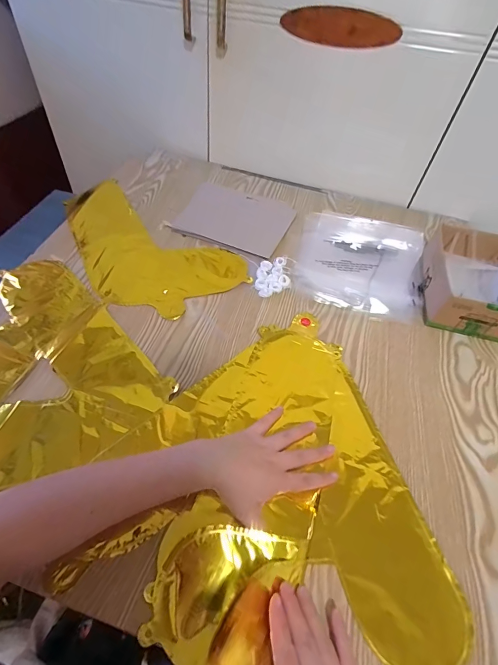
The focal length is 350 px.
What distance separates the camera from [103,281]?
0.56m

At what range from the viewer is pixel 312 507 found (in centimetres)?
38.5

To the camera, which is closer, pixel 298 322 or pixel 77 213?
pixel 298 322

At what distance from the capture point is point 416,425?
1.508ft

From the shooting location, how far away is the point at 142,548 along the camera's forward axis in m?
0.35

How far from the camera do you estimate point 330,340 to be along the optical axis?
0.53 meters

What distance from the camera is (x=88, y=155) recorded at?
1074 mm

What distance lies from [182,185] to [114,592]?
70.5cm

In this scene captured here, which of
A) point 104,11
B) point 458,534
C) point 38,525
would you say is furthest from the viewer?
point 104,11

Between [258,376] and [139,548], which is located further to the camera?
[258,376]

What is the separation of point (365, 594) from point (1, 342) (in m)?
0.53

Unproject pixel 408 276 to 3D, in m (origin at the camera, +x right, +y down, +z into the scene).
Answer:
(0.284, -0.101, 0.638)

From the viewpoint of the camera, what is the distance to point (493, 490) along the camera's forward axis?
420 millimetres

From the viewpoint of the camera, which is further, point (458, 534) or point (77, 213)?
point (77, 213)

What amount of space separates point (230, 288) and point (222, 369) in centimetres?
15.8

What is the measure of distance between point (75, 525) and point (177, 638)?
0.435ft

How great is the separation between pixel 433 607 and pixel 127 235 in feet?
2.18

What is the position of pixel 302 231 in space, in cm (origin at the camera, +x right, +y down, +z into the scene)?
(10.3, -19.8, 68.4)

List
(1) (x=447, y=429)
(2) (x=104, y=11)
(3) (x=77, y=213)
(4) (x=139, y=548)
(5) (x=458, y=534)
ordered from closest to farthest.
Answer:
(4) (x=139, y=548) < (5) (x=458, y=534) < (1) (x=447, y=429) < (3) (x=77, y=213) < (2) (x=104, y=11)

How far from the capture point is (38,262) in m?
0.58

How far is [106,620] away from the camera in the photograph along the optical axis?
0.31 metres

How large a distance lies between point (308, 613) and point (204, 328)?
0.35 meters

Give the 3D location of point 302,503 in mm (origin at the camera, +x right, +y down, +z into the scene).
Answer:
(57, 187, 389)
